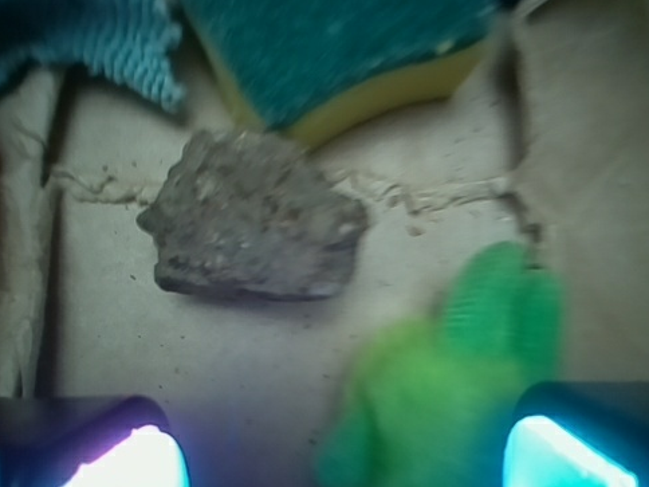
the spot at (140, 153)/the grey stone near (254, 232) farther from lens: the spot at (140, 153)
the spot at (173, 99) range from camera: 9.4 cm
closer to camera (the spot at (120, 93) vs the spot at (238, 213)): the spot at (238, 213)
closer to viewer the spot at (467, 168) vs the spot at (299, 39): the spot at (299, 39)
